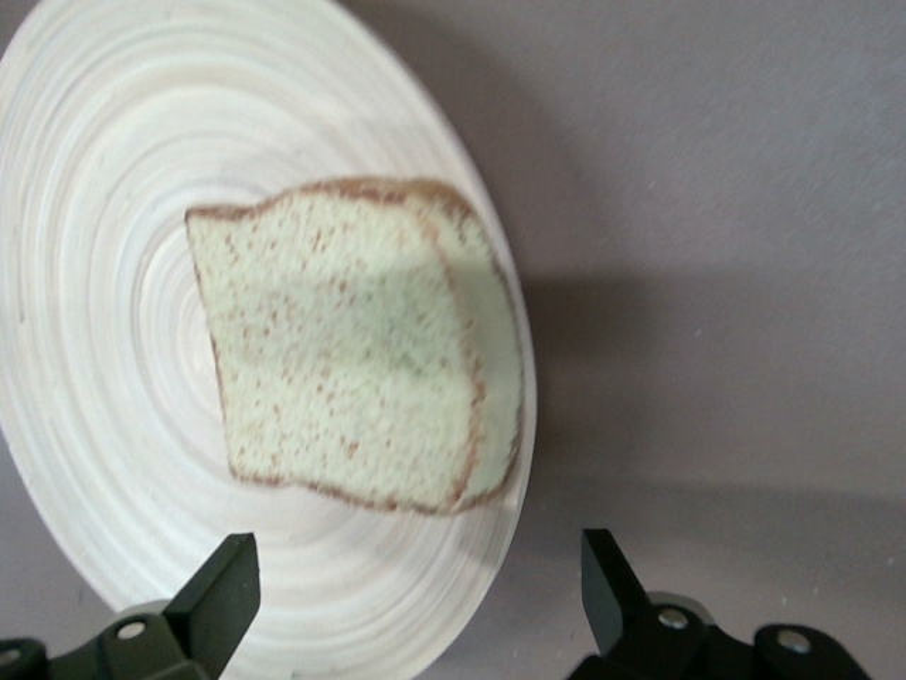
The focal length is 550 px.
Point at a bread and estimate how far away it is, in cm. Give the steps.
Position in the image: (357, 301)
Edges: (334, 180), (392, 508)
Size in the image = sqrt((392 - 334)**2 + (508 - 180)**2) = 333 px
True size ~ 11.8 cm
Depth = focal length * true size / size in the image = 550 * 11.8 / 333 = 19.5 cm
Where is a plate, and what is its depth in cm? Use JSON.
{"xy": [146, 109], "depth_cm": 23.3}
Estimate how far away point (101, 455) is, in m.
0.28
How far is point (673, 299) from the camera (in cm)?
17.1
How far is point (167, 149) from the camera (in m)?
0.23
